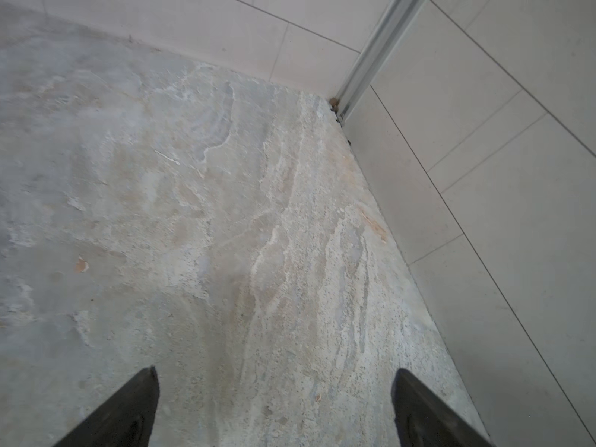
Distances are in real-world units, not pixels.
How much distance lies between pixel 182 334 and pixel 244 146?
21.7cm

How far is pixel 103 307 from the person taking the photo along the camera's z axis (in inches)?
6.09

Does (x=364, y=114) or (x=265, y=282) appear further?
(x=364, y=114)

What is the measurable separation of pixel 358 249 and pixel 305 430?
0.185m

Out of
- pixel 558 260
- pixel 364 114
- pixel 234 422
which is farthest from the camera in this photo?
pixel 364 114

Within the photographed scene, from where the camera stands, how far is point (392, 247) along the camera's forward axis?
342mm

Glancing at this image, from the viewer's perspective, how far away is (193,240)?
0.213 m

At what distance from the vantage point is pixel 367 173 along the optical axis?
480mm

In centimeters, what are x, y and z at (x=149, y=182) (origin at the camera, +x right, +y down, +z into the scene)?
(-14.0, -3.6, 22.3)

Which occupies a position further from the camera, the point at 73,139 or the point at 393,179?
the point at 393,179

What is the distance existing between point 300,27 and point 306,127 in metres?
0.143

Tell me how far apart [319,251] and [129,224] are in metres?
0.184

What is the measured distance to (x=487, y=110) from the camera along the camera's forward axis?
13.29 inches

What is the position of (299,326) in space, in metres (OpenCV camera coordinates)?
(0.000, 0.086, 0.219)

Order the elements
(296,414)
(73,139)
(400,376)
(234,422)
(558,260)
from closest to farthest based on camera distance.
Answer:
1. (400,376)
2. (234,422)
3. (296,414)
4. (73,139)
5. (558,260)

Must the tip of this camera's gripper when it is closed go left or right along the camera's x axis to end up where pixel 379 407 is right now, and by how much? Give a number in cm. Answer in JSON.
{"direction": "right", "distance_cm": 8.1}

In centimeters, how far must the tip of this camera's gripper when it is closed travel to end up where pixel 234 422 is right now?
10.2

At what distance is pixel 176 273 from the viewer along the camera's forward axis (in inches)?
7.51

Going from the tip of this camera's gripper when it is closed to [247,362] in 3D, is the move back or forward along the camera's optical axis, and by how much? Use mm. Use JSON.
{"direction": "forward", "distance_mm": 92}

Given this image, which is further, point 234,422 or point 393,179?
point 393,179

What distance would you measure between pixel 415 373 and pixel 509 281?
0.500ft

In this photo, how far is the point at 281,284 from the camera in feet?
0.761

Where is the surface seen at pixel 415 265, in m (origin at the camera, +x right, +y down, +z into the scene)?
(0.172, 0.061, 0.395)

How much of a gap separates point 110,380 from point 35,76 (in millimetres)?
281

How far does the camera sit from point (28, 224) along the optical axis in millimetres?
158

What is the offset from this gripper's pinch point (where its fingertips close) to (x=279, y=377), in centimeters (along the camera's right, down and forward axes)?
(-0.3, 5.5, 9.8)

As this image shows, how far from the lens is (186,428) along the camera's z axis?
0.143m
